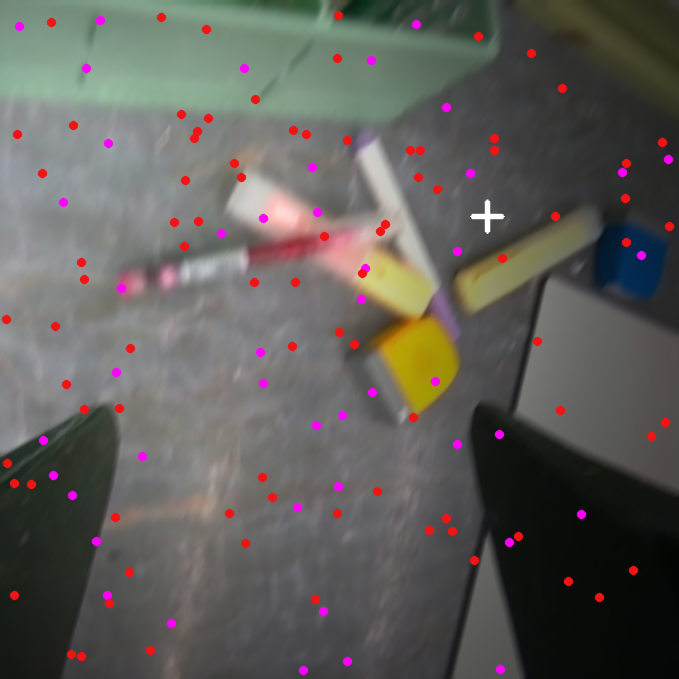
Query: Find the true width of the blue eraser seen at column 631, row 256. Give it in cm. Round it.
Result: ~5 centimetres
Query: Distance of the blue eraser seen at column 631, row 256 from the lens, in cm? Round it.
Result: ~39 centimetres
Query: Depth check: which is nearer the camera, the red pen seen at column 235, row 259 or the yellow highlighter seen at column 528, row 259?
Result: The red pen
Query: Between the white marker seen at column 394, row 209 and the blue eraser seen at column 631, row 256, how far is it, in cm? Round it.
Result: ~17 centimetres
